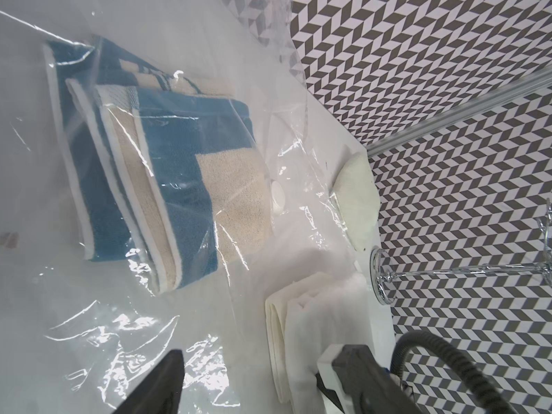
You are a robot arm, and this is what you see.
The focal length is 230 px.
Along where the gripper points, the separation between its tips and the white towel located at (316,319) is 0.15 metres.
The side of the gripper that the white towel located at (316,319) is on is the right.
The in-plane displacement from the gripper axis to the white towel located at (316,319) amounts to 0.09 metres right and 0.17 metres down.
